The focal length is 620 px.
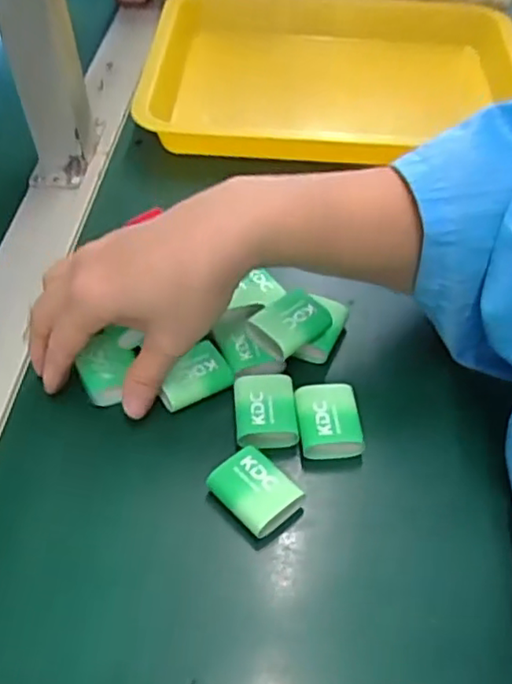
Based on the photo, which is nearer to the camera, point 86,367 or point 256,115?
point 86,367

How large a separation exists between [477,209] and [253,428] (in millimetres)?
158

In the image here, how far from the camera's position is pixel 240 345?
383mm

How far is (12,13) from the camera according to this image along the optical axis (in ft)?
1.525

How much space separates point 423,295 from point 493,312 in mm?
44

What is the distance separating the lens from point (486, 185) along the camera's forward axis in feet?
1.073

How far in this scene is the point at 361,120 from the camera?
77.0 centimetres

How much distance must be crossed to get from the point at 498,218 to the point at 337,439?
13.6 centimetres

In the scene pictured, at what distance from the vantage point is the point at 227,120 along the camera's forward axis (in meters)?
0.739

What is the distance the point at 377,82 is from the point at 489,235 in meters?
0.461

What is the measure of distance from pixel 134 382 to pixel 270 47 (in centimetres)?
49.7

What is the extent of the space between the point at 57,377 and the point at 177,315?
8.5 centimetres

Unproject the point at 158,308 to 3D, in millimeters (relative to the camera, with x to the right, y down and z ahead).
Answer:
(-48, -13, 317)

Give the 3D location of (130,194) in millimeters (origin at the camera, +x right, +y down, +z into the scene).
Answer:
(-104, -114, 553)

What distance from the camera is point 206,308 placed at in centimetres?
31.8

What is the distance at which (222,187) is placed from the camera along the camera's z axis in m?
0.327

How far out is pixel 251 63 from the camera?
2.404 ft

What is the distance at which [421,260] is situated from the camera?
1.086 ft

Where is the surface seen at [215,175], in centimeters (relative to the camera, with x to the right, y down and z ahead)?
(-3.3, -13.3, 56.9)
